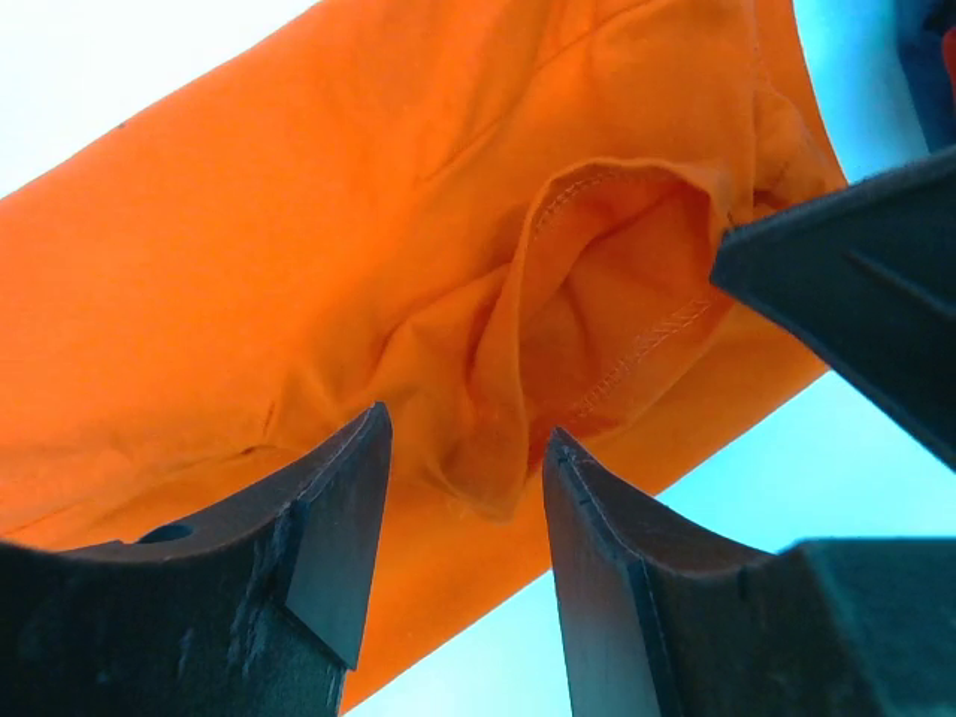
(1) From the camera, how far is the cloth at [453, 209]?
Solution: The cloth at [453, 209] sits about 18.7 cm away.
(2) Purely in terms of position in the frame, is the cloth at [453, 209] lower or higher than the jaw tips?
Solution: The cloth at [453, 209] is higher in the frame.
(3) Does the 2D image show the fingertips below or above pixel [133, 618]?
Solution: The fingertips appear above pixel [133, 618] in the 2D image.
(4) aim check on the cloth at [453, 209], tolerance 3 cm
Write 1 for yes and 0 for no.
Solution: 1
